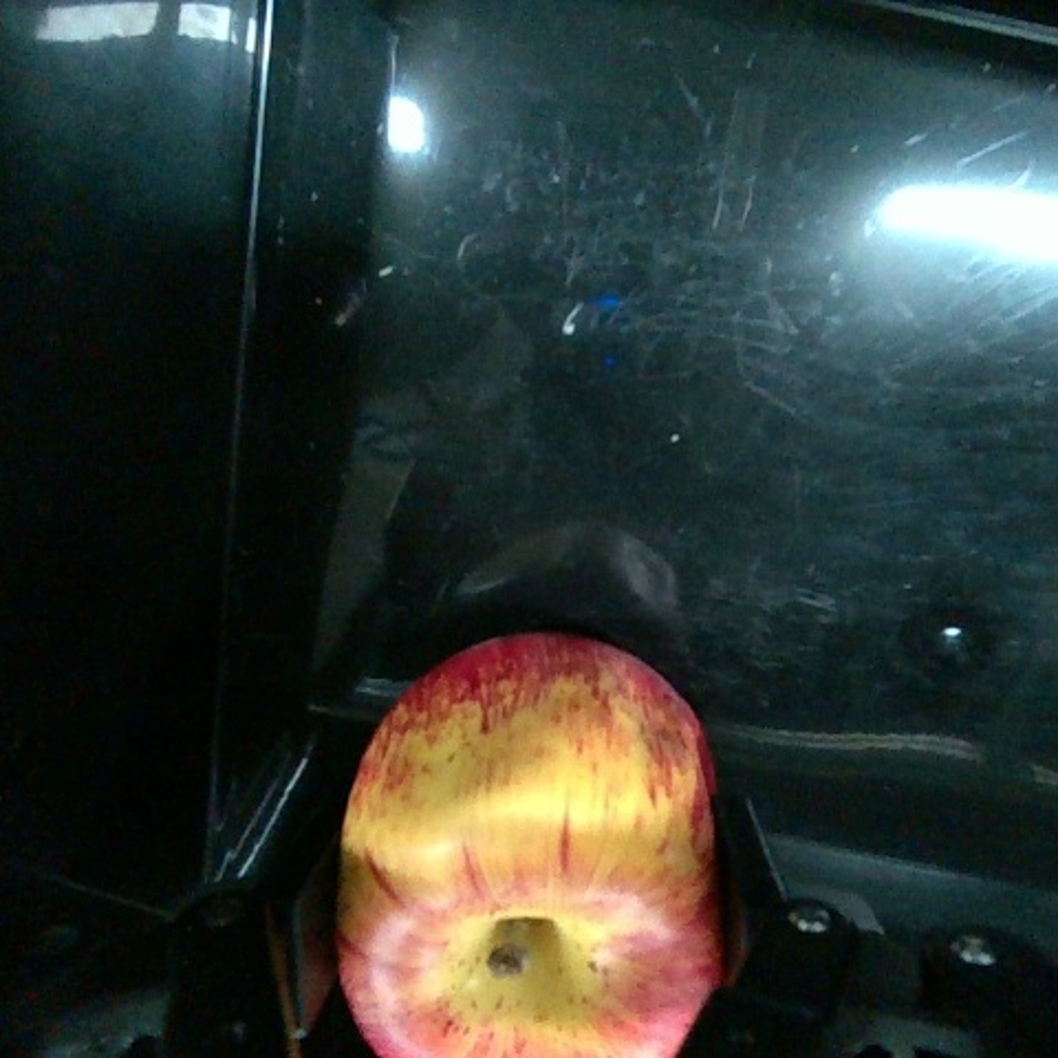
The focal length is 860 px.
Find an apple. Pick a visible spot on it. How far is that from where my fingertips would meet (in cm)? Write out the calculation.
Where the fingertips would meet: at (537, 861), depth ≈ 16.4 cm
Apple: at (532, 891), depth ≈ 12.0 cm
Ahead = object depth - fingertip depth = 12.0 - 16.4 = -4.4 cm
Right of the fingertips ≈ 0.2 cm
Down from the fingertips ≈ -1.2 cm
Distance = √(ahead² + right² + down²) = √((-4.4)² + 0.2² + (-1.2)²) = 4.6 cm
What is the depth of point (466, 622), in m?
0.175
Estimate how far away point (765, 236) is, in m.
0.150
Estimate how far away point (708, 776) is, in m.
0.144
